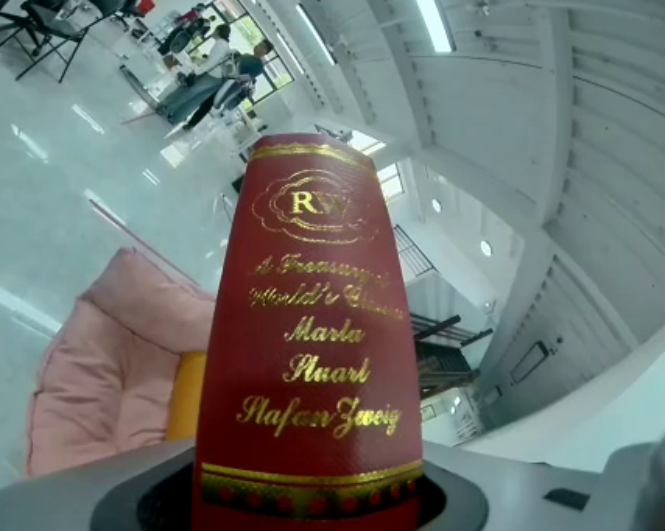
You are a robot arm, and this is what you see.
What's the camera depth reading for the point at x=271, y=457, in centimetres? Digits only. 4.7
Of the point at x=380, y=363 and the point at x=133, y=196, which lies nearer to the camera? point at x=380, y=363
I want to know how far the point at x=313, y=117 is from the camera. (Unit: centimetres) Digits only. 520.0
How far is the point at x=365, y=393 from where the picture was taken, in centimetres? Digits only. 5.9
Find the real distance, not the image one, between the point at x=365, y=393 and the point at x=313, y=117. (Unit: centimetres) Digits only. 620.4
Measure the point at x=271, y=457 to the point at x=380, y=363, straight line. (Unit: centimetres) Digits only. 4.1
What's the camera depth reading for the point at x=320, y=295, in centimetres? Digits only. 6.9
